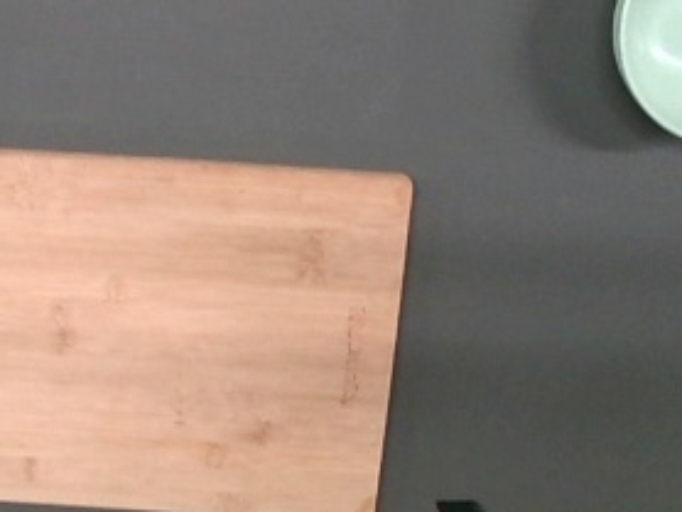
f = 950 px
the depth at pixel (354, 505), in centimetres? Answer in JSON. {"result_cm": 65.9}
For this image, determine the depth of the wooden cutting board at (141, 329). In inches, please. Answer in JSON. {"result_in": 23.7}
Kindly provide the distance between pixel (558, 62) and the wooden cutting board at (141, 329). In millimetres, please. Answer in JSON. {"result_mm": 308}
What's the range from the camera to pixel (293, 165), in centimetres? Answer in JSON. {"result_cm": 59.5}
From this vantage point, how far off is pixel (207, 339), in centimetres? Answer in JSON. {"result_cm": 61.0}
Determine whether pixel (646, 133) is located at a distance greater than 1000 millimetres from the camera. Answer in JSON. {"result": false}
